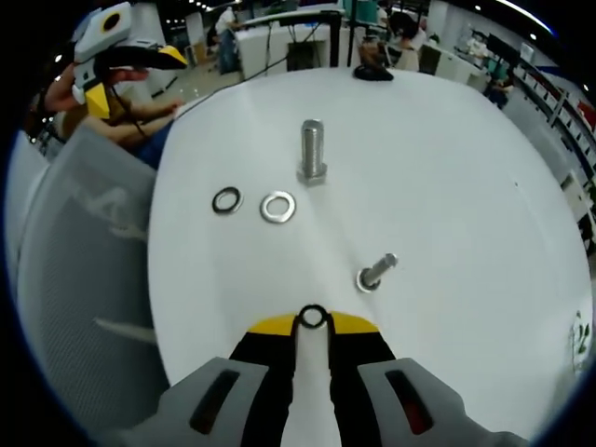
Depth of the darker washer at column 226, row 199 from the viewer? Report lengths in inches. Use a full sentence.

The darker washer at column 226, row 199 lies at roughly 7.8 inches from the camera.

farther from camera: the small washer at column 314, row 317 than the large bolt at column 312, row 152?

no

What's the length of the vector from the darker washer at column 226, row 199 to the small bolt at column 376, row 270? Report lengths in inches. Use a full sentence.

The straight-line distance between the darker washer at column 226, row 199 and the small bolt at column 376, row 270 is 6.4 inches.

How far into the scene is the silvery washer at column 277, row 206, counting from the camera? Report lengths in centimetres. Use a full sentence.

Measured from the camera, the silvery washer at column 277, row 206 is 19.1 centimetres away.

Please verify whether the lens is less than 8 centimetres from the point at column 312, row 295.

no

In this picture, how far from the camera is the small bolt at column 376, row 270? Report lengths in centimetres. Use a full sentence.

The small bolt at column 376, row 270 sits 11.9 centimetres from the camera.

